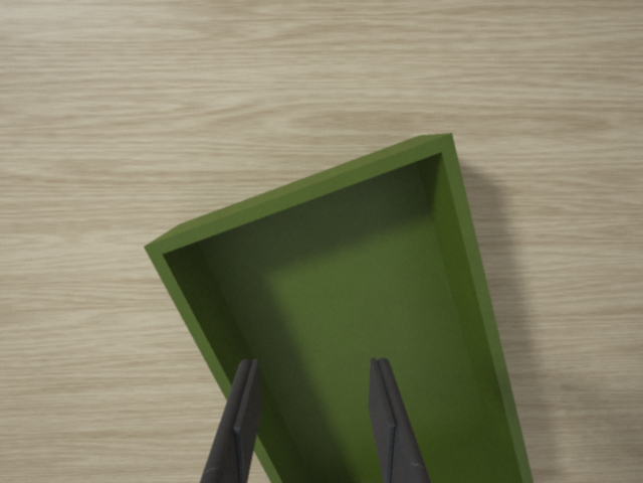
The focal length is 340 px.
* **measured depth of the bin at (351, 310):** 25.5 cm
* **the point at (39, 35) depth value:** 20.0 cm
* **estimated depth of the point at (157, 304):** 25.1 cm
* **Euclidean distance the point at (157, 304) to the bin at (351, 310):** 14.5 cm
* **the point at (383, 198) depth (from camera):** 23.2 cm
